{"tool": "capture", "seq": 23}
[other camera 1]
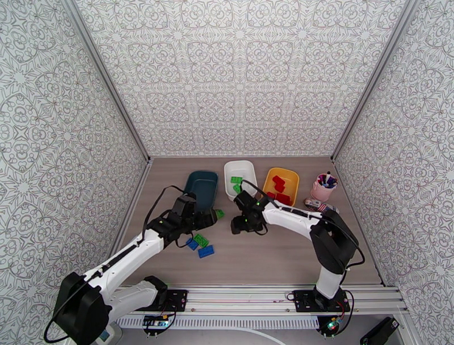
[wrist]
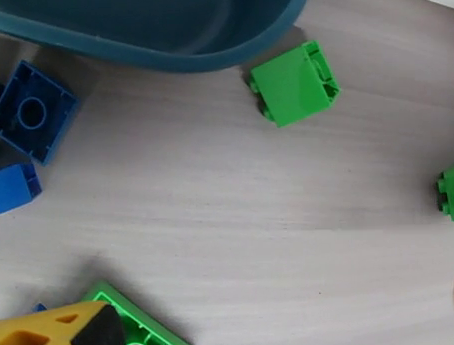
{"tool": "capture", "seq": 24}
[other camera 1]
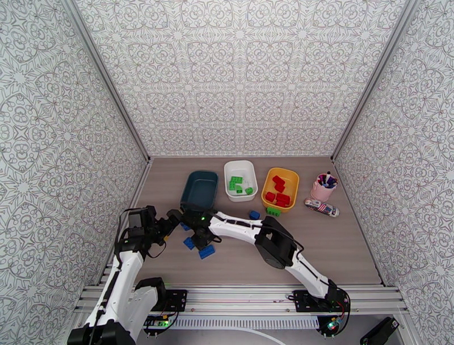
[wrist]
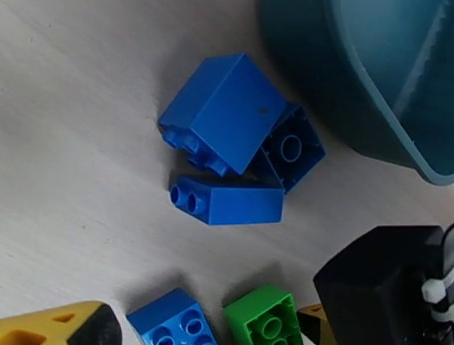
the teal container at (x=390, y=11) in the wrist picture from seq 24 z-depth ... 26.0 cm
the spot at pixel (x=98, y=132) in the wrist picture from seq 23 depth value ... 18.7 cm
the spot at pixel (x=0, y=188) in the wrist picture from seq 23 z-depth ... 14.6 cm
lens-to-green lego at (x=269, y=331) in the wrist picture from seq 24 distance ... 21.2 cm
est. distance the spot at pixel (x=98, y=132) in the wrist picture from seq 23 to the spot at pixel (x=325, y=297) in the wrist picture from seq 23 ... 15.0 cm
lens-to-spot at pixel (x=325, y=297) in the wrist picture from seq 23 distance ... 22.8 cm
